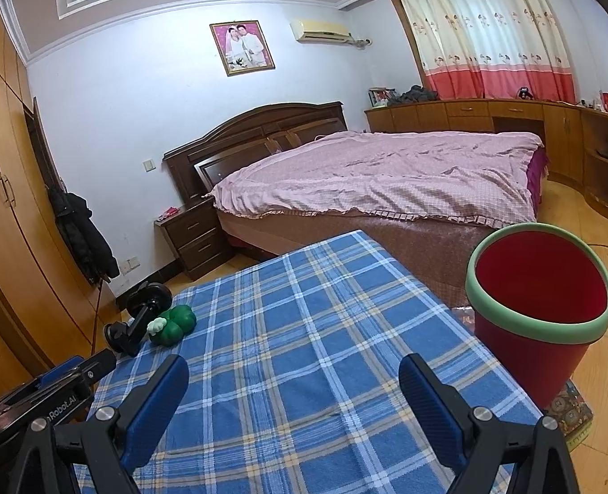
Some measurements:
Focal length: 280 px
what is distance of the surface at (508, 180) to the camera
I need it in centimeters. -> 65.8 cm
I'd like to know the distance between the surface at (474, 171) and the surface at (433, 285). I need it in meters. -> 0.421 m
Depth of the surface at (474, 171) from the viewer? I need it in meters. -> 0.785 m
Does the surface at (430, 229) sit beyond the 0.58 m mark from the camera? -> Yes
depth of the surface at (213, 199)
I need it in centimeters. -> 195.7 cm
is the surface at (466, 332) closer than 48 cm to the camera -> Yes
